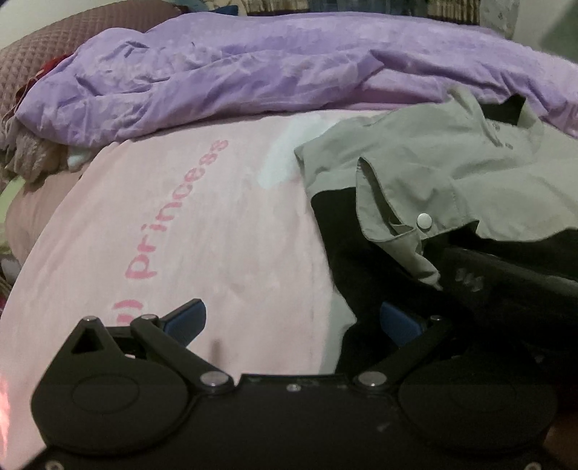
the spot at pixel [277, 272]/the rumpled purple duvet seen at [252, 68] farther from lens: The rumpled purple duvet seen at [252, 68]
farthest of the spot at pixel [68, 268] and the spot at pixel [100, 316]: The spot at pixel [68, 268]
